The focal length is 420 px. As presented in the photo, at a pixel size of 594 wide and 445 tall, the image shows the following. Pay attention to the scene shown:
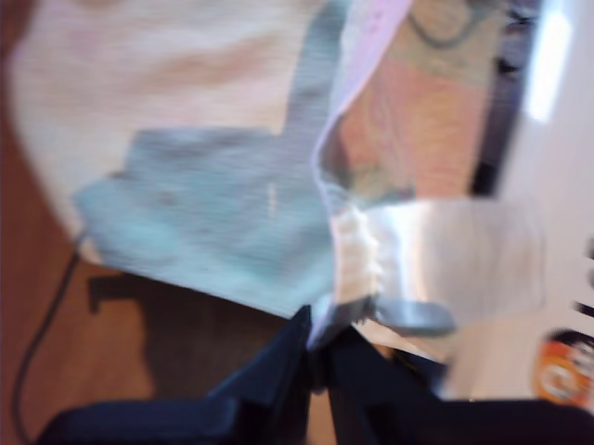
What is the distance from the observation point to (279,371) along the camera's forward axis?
0.295 feet

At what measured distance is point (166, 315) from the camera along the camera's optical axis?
25.0cm

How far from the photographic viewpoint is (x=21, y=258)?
249 millimetres

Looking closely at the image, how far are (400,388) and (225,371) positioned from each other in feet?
0.61

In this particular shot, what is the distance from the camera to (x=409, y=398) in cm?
7.8

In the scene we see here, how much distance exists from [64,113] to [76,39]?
48mm

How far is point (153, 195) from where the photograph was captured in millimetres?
260

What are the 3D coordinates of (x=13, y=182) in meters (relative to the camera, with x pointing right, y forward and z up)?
(-0.174, 0.254, 0.027)

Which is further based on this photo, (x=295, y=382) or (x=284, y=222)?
(x=284, y=222)

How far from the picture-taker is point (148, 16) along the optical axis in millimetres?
267

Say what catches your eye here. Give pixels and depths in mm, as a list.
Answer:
- tea towel (213,213): 257 mm

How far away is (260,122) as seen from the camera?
26.4 cm

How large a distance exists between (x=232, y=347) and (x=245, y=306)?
2.5 cm

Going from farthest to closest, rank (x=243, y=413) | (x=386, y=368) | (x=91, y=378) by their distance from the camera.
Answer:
(x=91, y=378)
(x=386, y=368)
(x=243, y=413)

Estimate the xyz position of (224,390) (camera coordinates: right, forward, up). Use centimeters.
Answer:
(-1.6, 8.5, -3.3)

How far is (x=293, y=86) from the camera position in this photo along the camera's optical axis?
268 mm

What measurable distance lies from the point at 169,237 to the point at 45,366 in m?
0.10
